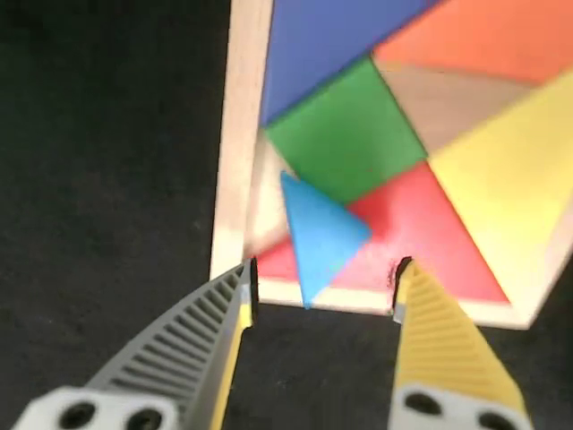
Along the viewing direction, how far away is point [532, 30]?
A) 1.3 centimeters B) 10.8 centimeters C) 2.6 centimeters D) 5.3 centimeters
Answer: B) 10.8 centimeters
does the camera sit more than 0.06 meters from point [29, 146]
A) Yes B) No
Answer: A) Yes
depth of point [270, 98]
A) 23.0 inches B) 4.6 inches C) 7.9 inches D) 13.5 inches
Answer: B) 4.6 inches
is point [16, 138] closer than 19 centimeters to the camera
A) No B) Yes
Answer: B) Yes
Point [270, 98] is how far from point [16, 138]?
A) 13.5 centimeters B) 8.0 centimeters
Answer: B) 8.0 centimeters
